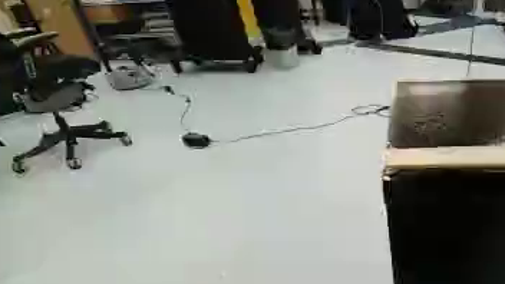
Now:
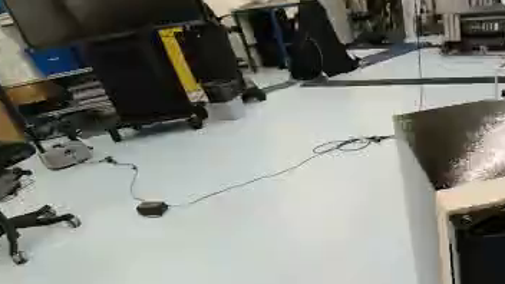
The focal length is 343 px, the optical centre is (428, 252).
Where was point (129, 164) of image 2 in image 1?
[185, 96]
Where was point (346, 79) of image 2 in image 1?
[401, 45]
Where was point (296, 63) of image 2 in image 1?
[356, 22]
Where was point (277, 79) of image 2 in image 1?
[336, 35]
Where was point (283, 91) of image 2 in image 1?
[338, 47]
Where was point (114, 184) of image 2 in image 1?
[167, 112]
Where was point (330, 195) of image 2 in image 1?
[358, 156]
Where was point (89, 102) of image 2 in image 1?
[158, 31]
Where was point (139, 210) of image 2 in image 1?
[185, 139]
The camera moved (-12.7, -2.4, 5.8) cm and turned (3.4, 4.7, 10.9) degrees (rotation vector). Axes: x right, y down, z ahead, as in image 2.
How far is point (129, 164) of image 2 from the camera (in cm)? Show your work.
In image 1: (185, 96)
Lens distortion: small
With the camera's turn undone = (185, 96) rotated by (-3.4, -4.7, -10.9) degrees = (121, 163)
Shift in x = 121 − 129 = -8 px, too small to triangulate
Depth by eye ≈ 313.7 cm
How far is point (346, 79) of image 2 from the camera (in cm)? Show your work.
In image 1: (401, 45)
Lens distortion: small
With the camera's turn undone = (401, 45) rotated by (-3.4, -4.7, -10.9) degrees = (338, 80)
Shift in x = 338 − 346 = -8 px, too small to triangulate
Depth by eye ≈ 540.2 cm
